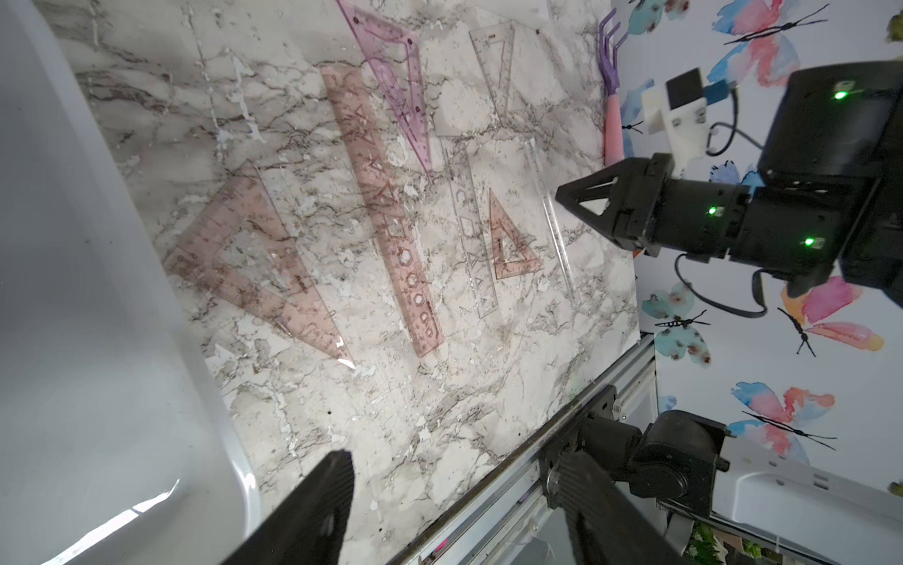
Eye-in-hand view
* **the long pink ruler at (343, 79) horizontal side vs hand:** Left
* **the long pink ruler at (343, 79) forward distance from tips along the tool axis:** 20 cm
